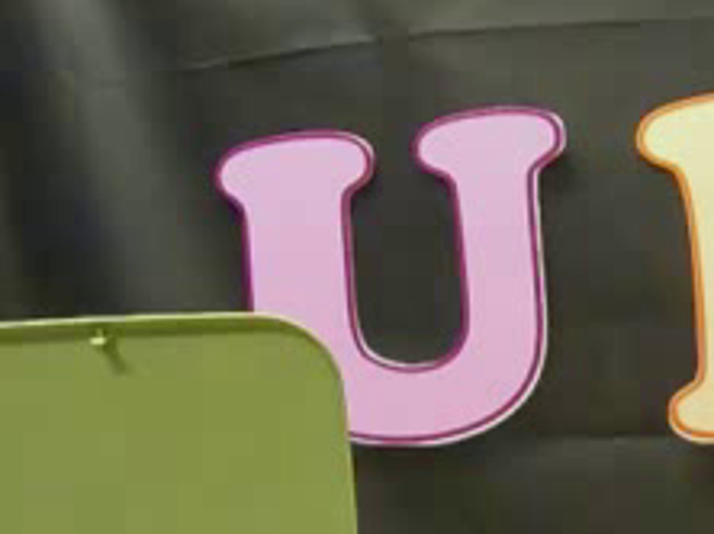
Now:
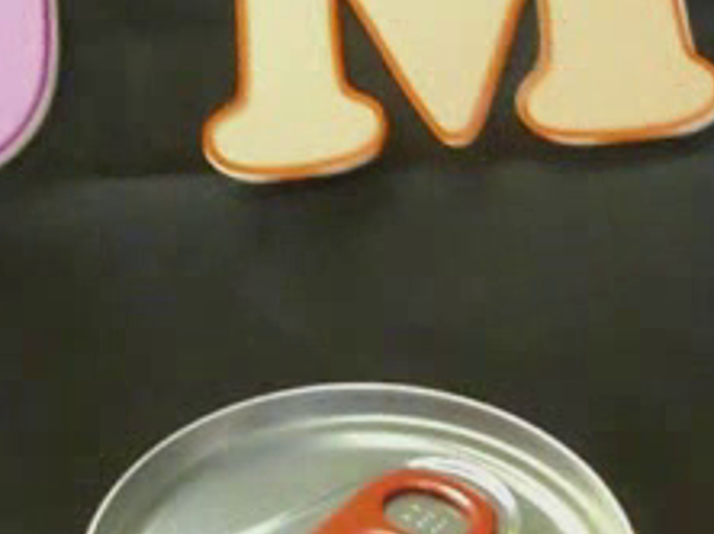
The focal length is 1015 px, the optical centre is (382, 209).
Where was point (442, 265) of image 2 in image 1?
out of view
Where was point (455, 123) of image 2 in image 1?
out of view
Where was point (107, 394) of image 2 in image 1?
out of view
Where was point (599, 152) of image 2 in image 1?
out of view
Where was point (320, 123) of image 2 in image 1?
out of view
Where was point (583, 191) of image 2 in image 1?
out of view
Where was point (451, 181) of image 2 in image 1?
out of view
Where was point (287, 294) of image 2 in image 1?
out of view
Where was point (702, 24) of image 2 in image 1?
out of view
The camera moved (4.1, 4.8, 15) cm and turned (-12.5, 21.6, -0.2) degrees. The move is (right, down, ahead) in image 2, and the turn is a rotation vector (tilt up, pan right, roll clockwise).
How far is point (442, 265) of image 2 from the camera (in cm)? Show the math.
Match in image 1: out of view, so can't triangulate
Depth by eye ≈ 63.2 cm
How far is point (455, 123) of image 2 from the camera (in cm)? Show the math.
Match in image 1: out of view, so can't triangulate
Depth by eye ≈ 61.6 cm
